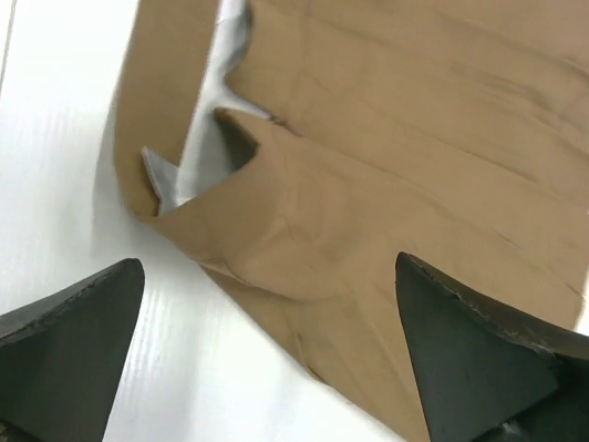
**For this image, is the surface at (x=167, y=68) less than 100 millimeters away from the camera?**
no

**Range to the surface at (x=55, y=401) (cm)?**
9 centimeters

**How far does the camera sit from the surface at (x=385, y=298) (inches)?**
13 inches

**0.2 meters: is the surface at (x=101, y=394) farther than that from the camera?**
no

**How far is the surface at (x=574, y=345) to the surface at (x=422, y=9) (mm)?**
319 millimeters

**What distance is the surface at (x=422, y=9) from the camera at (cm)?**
33 centimeters

